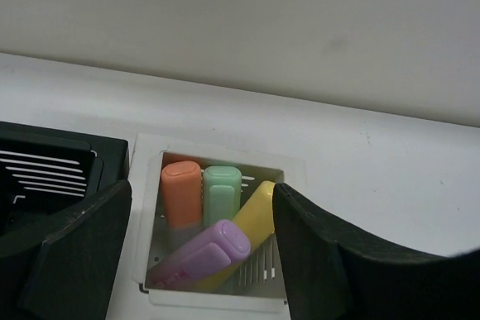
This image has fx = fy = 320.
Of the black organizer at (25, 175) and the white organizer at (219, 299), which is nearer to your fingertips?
That's the white organizer.
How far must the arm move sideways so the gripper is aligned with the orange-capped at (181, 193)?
It comes to 12 mm left.
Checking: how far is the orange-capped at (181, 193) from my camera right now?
185 mm.
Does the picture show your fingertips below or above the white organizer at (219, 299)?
The fingertips appear above the white organizer at (219, 299) in the picture.
